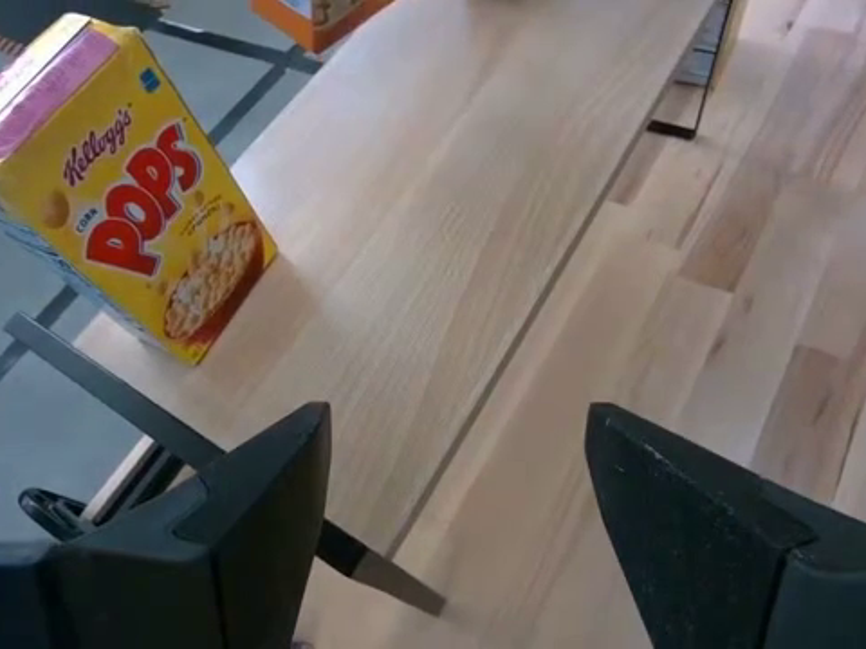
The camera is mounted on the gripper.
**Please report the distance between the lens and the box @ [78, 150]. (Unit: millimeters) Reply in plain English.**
The z-distance from the camera to the box @ [78, 150] is 191mm.

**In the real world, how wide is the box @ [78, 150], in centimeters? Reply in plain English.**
To fit around the box @ [78, 150], the fingers should spread 7.5cm.

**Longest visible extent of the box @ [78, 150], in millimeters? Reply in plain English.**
Tip to tip, the box @ [78, 150] measures about 125mm.

